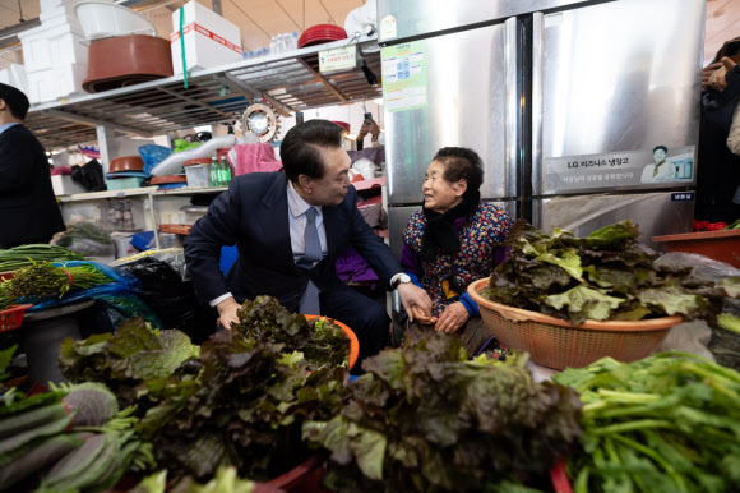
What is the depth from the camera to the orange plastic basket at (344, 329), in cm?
131.0
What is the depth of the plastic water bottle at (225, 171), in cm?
339.7
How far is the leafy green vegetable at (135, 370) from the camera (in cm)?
78.8
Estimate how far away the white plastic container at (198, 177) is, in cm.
346.5
